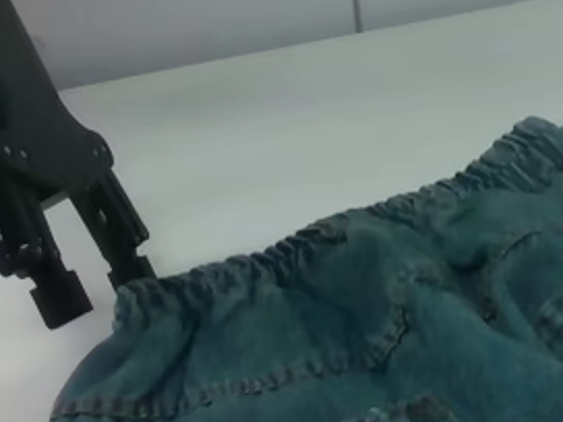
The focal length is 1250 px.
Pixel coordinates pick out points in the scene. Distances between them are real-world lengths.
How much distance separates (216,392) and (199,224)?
160mm

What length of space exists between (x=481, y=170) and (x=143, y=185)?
0.197m

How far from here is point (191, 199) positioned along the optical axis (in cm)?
69.3

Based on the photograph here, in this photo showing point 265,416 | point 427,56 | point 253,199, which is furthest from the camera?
point 427,56

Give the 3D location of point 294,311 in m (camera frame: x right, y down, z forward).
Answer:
(0.006, 0.045, 0.557)

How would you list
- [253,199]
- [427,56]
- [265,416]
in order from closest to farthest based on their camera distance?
[265,416], [253,199], [427,56]

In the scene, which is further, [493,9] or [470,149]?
[493,9]

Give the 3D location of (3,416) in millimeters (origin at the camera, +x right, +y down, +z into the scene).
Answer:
(-113, 84, 527)

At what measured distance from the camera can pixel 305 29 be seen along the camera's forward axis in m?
0.928

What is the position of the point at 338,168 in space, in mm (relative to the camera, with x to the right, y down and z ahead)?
(32, -24, 703)

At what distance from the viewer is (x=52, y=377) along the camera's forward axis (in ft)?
1.800

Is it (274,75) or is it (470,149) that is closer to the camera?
(470,149)

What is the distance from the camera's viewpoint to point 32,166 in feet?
1.725

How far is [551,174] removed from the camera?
0.633 meters

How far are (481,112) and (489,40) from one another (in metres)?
0.146

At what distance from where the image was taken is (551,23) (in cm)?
89.0

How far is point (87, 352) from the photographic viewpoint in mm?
564

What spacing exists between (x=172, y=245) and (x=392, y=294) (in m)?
0.141

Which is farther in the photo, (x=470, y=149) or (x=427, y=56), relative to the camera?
(x=427, y=56)

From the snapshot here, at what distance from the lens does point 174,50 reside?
2.997ft

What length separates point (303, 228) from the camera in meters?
0.636

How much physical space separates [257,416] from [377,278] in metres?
0.096

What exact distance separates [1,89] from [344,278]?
0.168 m
